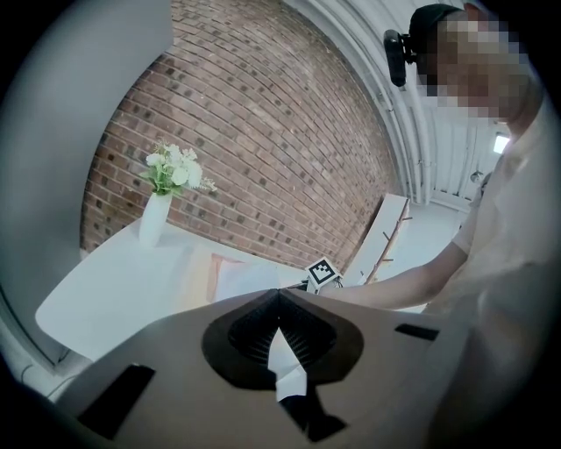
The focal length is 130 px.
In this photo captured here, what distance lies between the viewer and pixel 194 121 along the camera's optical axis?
0.439m

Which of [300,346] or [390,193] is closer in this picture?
[300,346]

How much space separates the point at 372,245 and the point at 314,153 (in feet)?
3.752

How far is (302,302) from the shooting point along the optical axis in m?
0.082

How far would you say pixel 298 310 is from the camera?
0.262ft

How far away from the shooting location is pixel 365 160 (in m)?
1.032

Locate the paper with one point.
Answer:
(245,279)

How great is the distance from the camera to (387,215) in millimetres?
1226

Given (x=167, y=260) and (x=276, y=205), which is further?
(x=276, y=205)

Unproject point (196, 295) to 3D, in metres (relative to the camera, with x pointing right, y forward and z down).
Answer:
(-0.182, 0.246, 0.155)

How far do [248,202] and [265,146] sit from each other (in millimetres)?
310

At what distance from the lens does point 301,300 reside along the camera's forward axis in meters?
0.085

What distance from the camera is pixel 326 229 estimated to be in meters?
1.057

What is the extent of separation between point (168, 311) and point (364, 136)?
158.5 centimetres

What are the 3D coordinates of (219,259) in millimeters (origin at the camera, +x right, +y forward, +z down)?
(-230, 480, 132)

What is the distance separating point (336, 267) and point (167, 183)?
1.524 meters

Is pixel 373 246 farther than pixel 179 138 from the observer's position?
Yes

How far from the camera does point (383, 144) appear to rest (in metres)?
1.132
